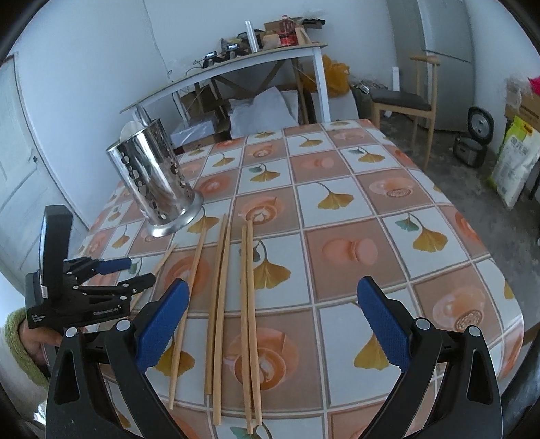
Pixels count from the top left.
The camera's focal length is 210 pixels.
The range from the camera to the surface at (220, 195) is 35.2 centimeters.
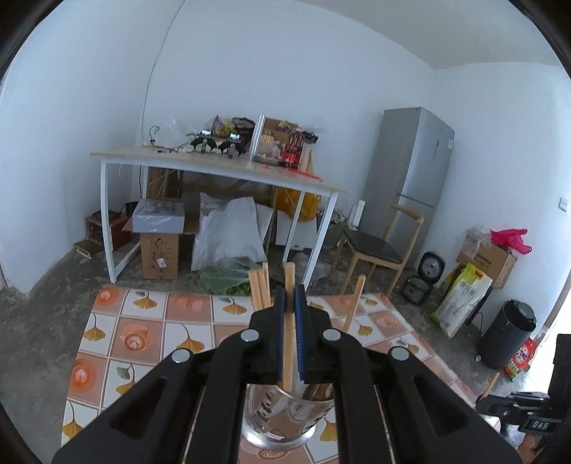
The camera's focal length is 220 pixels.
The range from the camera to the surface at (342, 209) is 233.2 centimeters.
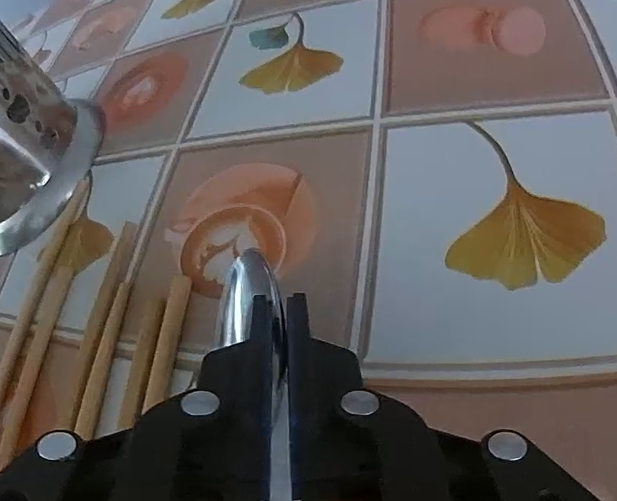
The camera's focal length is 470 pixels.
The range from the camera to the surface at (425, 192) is 15.6 centimeters.
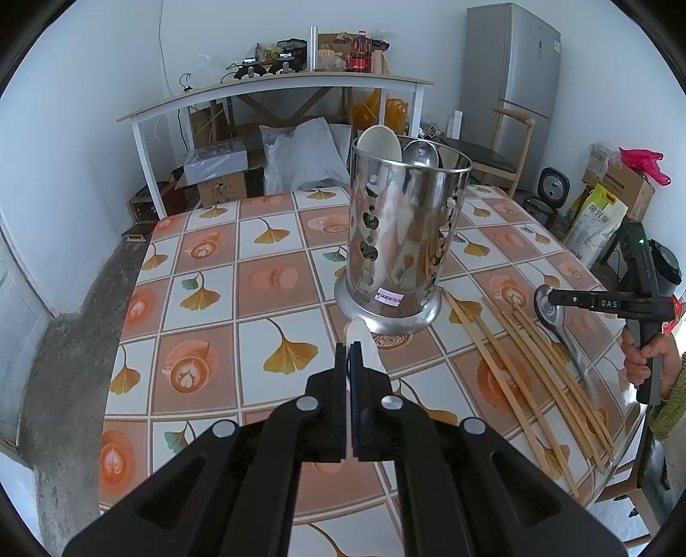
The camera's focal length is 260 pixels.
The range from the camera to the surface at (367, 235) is 20.2 centimeters.
